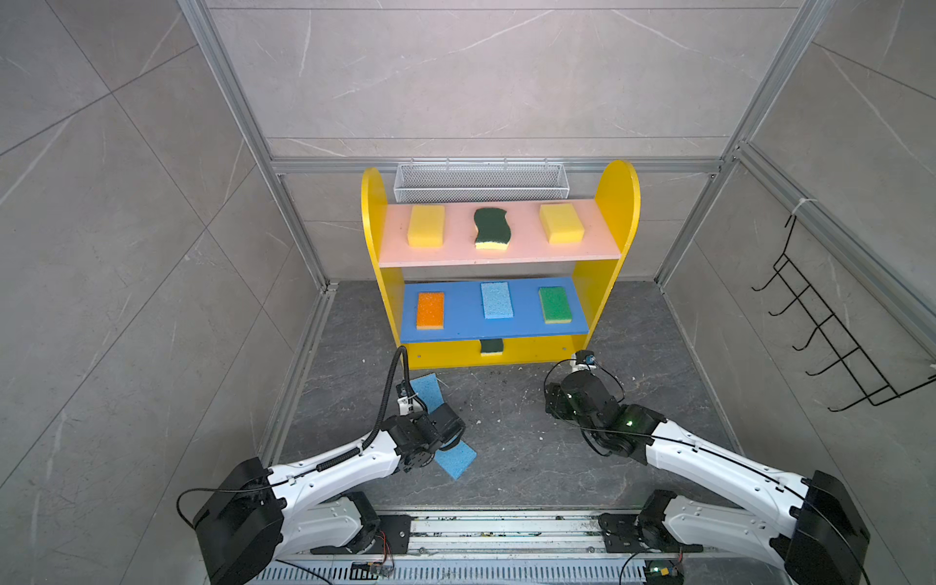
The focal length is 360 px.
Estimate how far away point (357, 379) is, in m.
0.997
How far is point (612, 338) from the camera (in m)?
1.085
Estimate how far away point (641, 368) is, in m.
1.019
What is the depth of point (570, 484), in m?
0.820
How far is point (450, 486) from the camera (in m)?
0.814
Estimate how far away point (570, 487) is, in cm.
81.4
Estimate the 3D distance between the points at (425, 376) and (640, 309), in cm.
72.4
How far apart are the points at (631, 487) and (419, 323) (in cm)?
63.3
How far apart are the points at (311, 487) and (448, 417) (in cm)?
25.2
